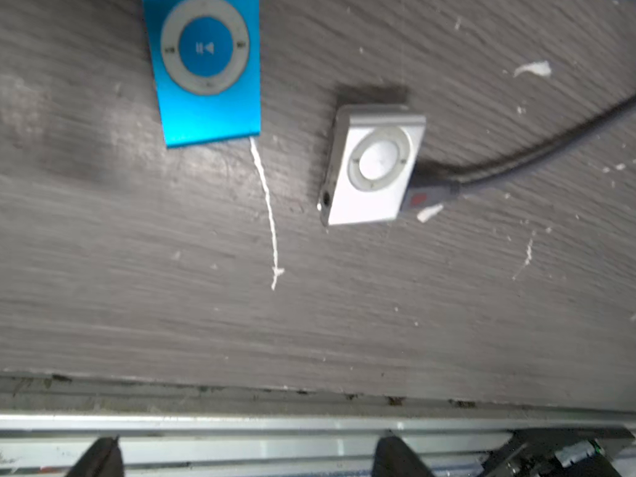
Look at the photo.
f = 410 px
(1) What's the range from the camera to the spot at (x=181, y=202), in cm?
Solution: ~13.3 cm
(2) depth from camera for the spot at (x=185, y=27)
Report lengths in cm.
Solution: ~9.4 cm
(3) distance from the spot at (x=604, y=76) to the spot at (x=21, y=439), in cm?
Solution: ~28.1 cm
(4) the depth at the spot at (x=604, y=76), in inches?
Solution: ~7.1 in
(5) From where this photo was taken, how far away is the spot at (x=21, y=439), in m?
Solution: ~0.167 m
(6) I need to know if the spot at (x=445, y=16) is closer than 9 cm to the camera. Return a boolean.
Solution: False
